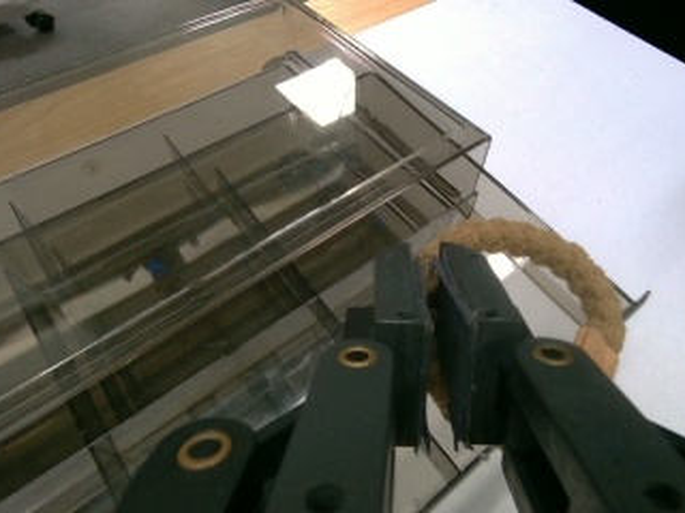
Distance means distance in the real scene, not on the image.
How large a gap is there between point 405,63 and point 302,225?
26.7 cm

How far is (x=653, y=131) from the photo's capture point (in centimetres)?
31.1

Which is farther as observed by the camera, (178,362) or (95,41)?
(95,41)

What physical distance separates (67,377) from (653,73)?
0.425 meters

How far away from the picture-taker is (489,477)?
0.195 metres

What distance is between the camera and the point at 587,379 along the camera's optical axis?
0.063 meters

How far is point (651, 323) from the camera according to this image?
0.761 feet

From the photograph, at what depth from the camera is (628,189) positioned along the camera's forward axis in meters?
0.283

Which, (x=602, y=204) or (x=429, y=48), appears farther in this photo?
(x=429, y=48)

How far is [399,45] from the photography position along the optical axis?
0.373m

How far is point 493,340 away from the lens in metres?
0.076

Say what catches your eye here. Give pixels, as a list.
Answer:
- box (138, 246)
- tan rope ring (553, 266)

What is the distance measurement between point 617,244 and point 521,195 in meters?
0.063

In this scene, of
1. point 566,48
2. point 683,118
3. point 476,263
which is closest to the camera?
point 476,263

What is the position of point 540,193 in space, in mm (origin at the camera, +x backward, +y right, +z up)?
(-283, 125, 40)

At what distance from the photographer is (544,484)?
0.066 m

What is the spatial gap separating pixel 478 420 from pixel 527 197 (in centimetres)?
23.2

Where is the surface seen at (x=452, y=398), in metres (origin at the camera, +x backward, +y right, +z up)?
(-0.086, 0.021, -0.027)
